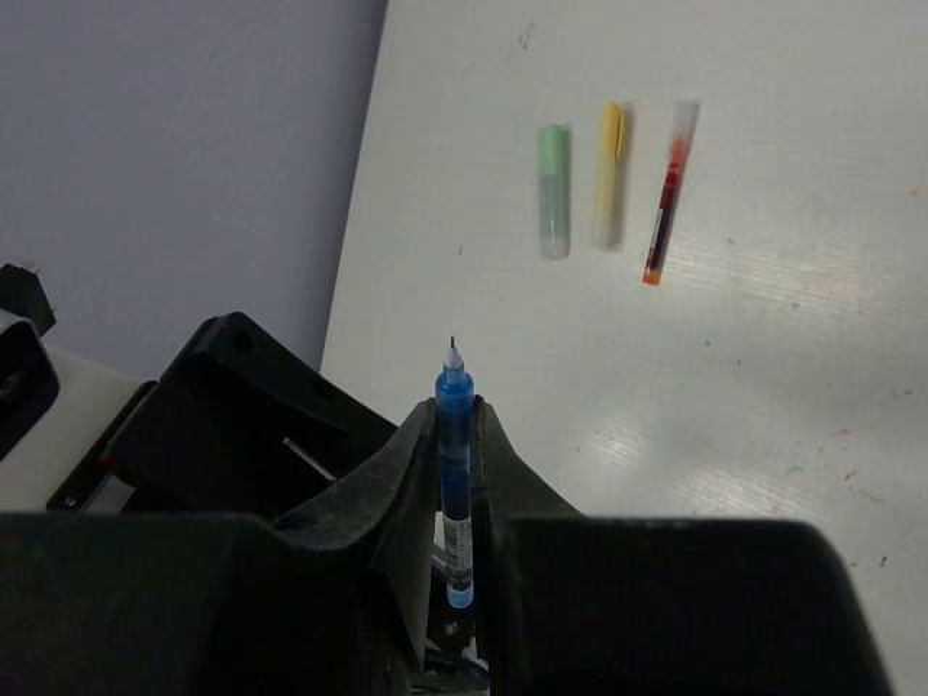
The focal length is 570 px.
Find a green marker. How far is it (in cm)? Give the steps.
Pixel: (553, 138)
Edges: (551, 125), (555, 258)
Span in pixels = sqrt((555 - 551)^2 + (258 - 125)^2) = 133 px
Actual span: about 11.8 cm
Depth = focal length * actual span / span in pixels = 570 * 11.8 / 133 = 50.6 cm
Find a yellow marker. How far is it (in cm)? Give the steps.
Pixel: (614, 116)
Edges: (604, 248), (613, 104)
Span in pixels = sqrt((613 - 604)^2 + (248 - 104)^2) = 144 px
Actual span: about 11.7 cm
Depth = focal length * actual span / span in pixels = 570 * 11.7 / 144 = 46.3 cm
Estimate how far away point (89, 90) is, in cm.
55.9
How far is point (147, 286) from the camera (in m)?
0.640
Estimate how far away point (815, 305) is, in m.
0.373
